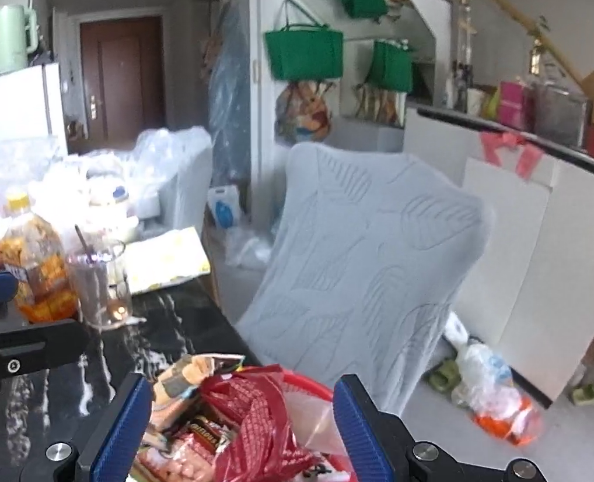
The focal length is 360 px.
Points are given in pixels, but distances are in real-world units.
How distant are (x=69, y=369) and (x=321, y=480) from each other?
0.331m

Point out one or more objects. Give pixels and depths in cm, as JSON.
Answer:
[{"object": "red foil bag", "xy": [261, 429], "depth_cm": 19.1}, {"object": "peanut pack", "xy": [185, 477], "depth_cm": 18.6}]

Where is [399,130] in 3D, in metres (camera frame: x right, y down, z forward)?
(0.572, -0.609, 1.853)

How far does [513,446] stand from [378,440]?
142.8cm

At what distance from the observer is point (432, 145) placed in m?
1.508

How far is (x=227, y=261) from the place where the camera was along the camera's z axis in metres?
2.056

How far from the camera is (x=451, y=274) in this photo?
469 mm

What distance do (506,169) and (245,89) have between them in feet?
4.795

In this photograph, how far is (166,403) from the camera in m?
0.230

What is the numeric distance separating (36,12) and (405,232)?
52.14 inches

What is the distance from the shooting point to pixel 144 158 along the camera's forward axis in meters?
0.748

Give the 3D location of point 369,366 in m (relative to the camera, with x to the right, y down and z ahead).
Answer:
(0.120, 0.196, 0.544)

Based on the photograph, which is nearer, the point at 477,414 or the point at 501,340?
the point at 477,414

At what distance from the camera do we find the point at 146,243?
22.31 inches

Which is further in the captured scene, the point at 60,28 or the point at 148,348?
the point at 60,28

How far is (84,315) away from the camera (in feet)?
1.409

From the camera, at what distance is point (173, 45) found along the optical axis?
3175mm

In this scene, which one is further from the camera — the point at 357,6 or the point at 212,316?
the point at 357,6
